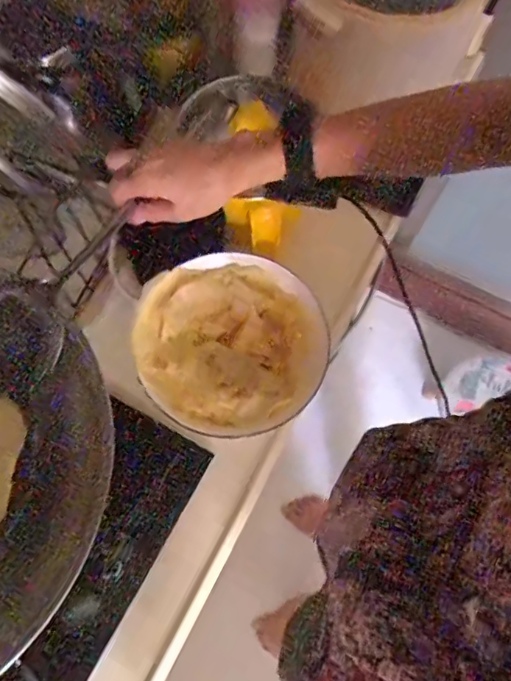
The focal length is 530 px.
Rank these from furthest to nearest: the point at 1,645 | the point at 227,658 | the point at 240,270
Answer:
1. the point at 227,658
2. the point at 240,270
3. the point at 1,645

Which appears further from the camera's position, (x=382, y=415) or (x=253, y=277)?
(x=382, y=415)

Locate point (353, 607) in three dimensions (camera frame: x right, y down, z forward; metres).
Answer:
(0.091, 0.248, 0.489)

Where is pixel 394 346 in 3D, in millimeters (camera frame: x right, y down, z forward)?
(324, 13, 1234)

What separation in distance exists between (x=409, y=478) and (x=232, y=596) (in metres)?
0.968

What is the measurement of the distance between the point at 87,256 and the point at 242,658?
3.576 feet

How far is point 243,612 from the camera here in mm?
1276

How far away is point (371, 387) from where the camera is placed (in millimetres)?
1286

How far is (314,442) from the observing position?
4.407 ft

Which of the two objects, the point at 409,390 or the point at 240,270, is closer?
the point at 240,270

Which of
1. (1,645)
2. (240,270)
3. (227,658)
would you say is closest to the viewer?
(1,645)

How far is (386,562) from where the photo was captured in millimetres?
469

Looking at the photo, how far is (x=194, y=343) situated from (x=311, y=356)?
128 millimetres

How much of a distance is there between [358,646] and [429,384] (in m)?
0.861

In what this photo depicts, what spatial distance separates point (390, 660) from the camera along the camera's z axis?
0.428m

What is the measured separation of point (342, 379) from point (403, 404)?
0.537 feet

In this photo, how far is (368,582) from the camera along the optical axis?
483 millimetres

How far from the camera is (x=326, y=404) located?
51.80 inches

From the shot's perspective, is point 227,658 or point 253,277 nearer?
point 253,277

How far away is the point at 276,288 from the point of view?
568 mm

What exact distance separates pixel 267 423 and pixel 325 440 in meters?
0.854

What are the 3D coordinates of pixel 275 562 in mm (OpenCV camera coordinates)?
(49, 562, 1329)

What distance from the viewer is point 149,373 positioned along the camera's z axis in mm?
534
